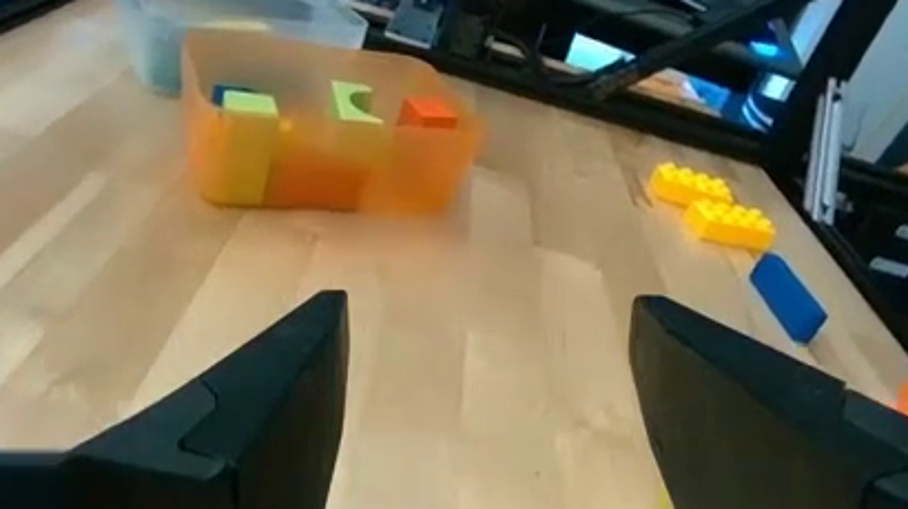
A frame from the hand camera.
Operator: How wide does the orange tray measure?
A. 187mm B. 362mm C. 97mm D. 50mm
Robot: A. 187mm
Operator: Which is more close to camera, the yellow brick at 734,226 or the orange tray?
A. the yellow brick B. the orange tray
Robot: B. the orange tray
